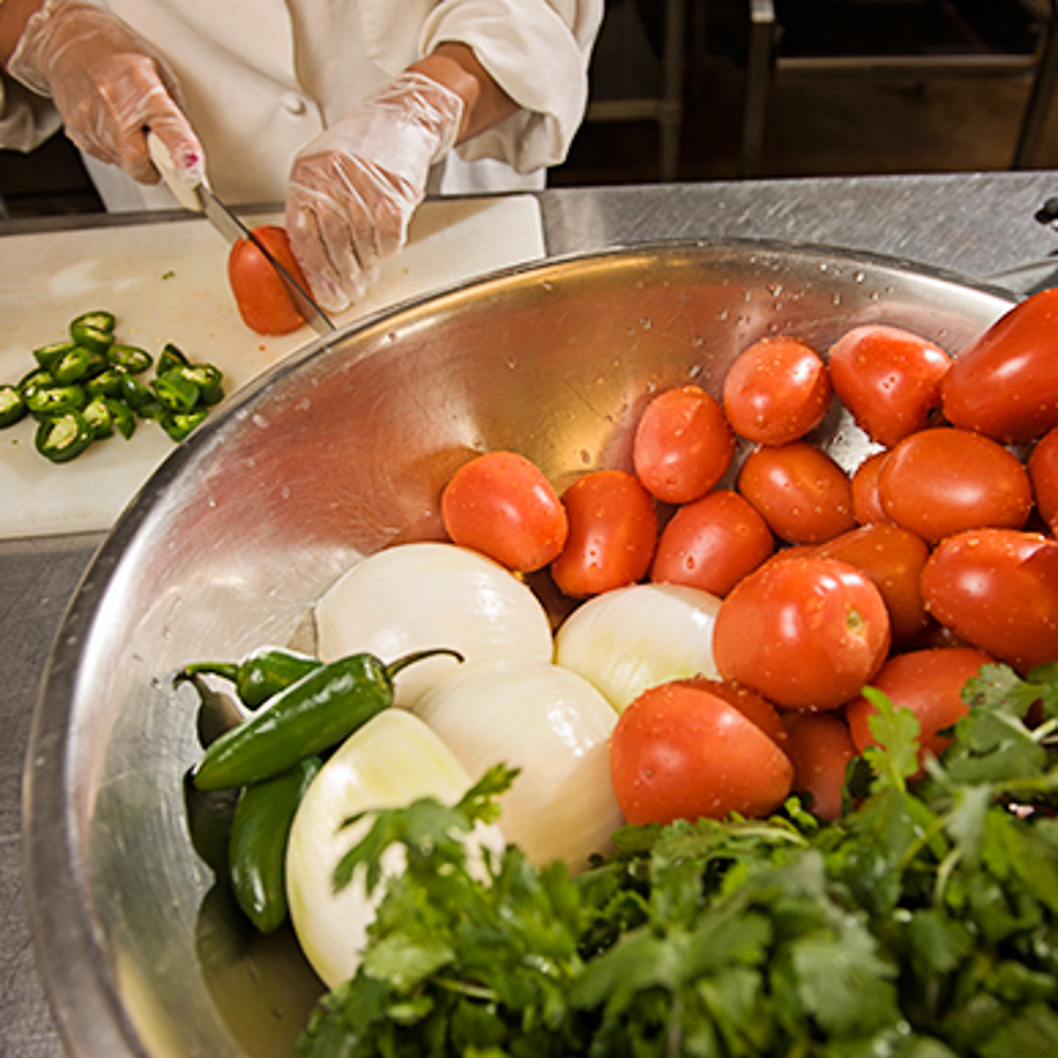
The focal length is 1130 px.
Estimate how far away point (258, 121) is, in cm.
78.1
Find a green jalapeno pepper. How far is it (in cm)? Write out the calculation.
Position in the image: (304, 720)
Endpoints: (195, 783), (457, 652)
Apparent span = √((457 - 195)² + (783 - 652)²) = 293 px
Actual span ≈ 10.1 cm
Distance from the camera = focal length · actual span / apparent span = 1130 · 10.1 / 293 = 39.0 cm
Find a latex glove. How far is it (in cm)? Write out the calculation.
Position in the image: (367, 184)
Endpoints: (310, 285), (427, 77)
Apparent span = √((427 - 310)² + (285 - 77)²) = 239 px
Actual span ≈ 14.2 cm
Distance from the camera = focal length · actual span / apparent span = 1130 · 14.2 / 239 = 67.1 cm
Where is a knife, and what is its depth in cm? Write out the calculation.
Position in the image: (231, 228)
Endpoints: (146, 140), (334, 329)
Apparent span = √((334 - 146)² + (329 - 140)²) = 267 px
Actual span ≈ 15.9 cm
Distance from the camera = focal length · actual span / apparent span = 1130 · 15.9 / 267 = 67.3 cm
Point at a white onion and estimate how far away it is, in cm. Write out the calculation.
Position in the image: (323, 835)
Endpoints: (304, 952), (416, 717)
Apparent span = √((416 - 304)² + (952 - 717)²) = 260 px
Actual span ≈ 8.4 cm
Distance from the camera = focal length · actual span / apparent span = 1130 · 8.4 / 260 = 36.5 cm
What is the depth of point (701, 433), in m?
0.474
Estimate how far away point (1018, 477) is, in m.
0.406
